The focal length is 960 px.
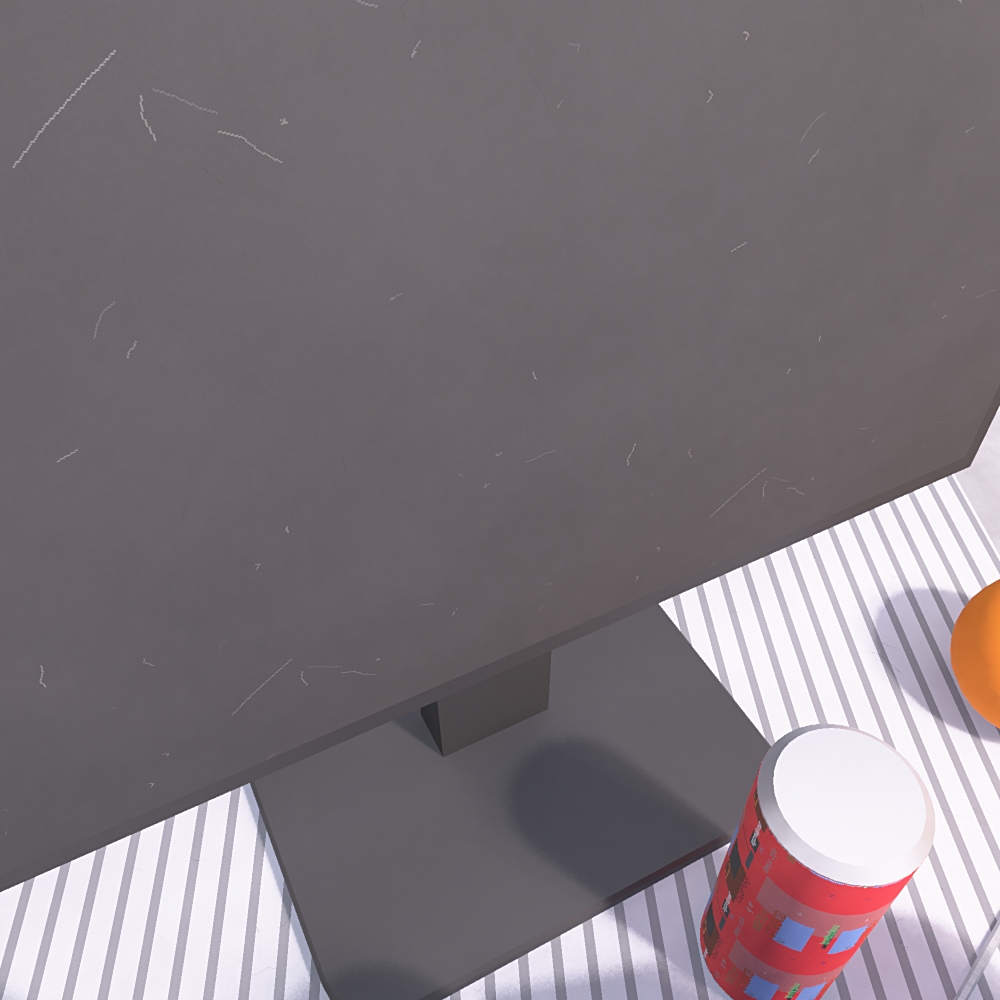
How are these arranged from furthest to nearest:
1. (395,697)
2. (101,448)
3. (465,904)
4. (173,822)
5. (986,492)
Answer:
(986,492) → (173,822) → (465,904) → (395,697) → (101,448)

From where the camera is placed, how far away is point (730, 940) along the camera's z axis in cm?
34.7

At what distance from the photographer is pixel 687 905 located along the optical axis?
1.315ft

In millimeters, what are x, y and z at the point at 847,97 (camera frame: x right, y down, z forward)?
(99, -114, 272)

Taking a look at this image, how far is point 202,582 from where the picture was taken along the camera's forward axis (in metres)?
0.279

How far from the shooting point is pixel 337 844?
41.0cm

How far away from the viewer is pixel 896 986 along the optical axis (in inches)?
14.90

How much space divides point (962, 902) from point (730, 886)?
13.6 centimetres

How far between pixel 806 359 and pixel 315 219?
0.200m

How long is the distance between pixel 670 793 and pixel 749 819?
0.121 metres

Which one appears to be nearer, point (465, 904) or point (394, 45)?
point (394, 45)

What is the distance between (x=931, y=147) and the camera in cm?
30.3

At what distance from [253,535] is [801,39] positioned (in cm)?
20.1

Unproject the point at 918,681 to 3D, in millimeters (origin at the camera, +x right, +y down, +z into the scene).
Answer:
(208, 90, 475)

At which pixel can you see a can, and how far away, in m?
[814,862], 0.280 m

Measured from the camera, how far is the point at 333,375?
252 mm

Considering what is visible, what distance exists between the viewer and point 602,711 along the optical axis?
1.488 feet

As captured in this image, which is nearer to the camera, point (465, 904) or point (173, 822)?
point (465, 904)
